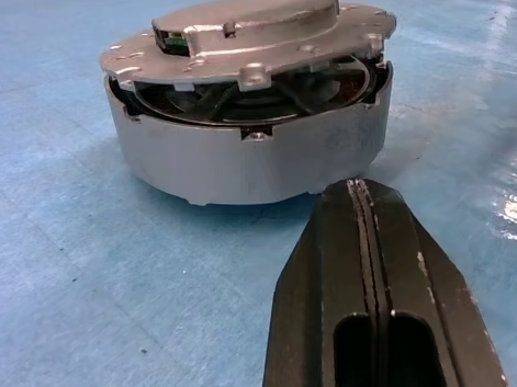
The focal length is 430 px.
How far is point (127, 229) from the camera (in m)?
0.117
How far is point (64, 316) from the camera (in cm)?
9.5
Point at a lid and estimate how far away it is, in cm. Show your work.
Position in the image: (248, 34)
Endpoints: (102, 67), (394, 18)
Size in the image = √((394 − 102)² + (67 − 18)²) = 296 px
Real size ≈ 8.0 cm
Distance from the camera = focal length × real size / size in the image = 430 × 8.0 / 296 = 11.6 cm
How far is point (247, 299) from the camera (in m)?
0.102
